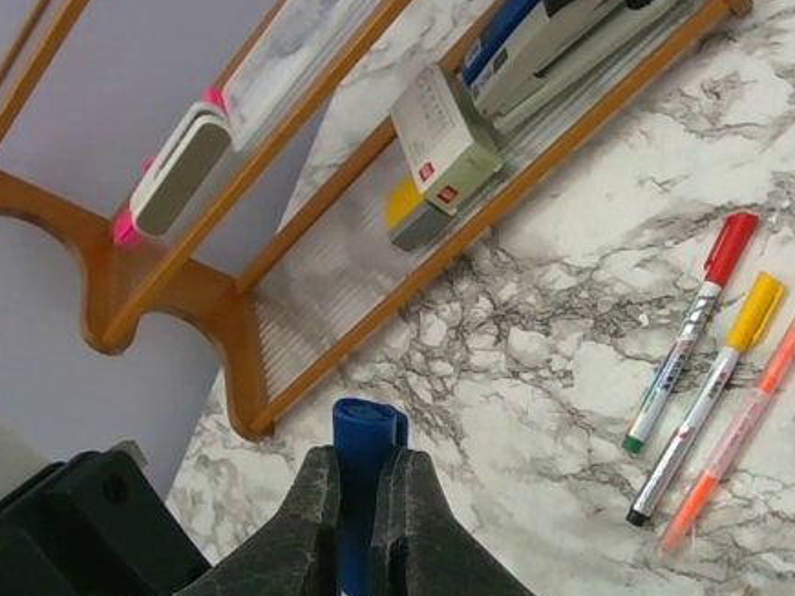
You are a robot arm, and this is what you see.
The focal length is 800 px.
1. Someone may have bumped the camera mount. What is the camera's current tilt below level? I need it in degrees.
37
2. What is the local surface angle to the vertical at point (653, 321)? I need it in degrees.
90
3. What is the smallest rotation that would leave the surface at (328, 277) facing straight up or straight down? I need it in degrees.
1
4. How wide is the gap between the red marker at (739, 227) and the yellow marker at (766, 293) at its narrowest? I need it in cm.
1.8
